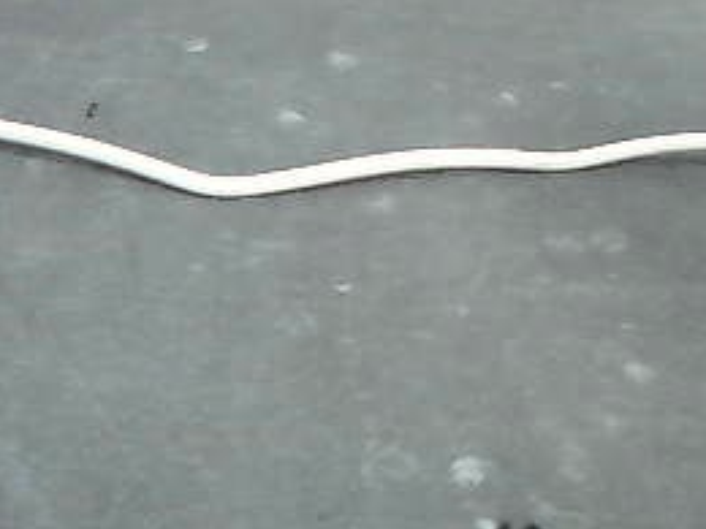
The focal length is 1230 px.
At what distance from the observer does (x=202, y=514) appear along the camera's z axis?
306mm

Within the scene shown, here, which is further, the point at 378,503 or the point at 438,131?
the point at 438,131

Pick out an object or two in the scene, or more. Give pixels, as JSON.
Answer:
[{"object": "white power cord", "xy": [329, 166]}]

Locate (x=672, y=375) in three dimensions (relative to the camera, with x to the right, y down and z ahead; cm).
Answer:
(9.6, 3.4, 36.4)

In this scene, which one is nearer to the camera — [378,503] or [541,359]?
[378,503]

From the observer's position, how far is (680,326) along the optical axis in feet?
1.277

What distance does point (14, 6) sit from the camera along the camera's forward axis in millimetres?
595

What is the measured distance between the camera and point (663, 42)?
2.054 ft

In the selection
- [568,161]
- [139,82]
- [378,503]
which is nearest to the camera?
[378,503]

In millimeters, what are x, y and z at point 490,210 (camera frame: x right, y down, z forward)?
(50, -20, 452)

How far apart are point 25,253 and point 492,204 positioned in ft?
0.533

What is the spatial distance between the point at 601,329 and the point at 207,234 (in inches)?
5.35

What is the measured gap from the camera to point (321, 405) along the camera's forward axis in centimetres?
34.5

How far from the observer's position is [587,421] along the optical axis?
1.128ft

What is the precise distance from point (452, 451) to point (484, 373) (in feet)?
0.128

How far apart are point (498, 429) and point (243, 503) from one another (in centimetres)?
7.4

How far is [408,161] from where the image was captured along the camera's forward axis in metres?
0.475

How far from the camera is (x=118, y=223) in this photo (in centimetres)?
42.7
